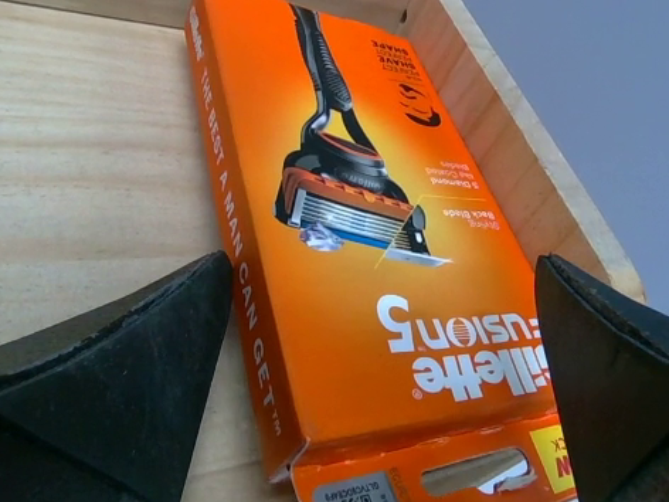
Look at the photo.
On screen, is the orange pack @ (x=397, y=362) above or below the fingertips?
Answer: Below.
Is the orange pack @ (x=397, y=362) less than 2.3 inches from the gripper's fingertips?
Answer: Yes.
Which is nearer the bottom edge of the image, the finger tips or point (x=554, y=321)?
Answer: Point (x=554, y=321).
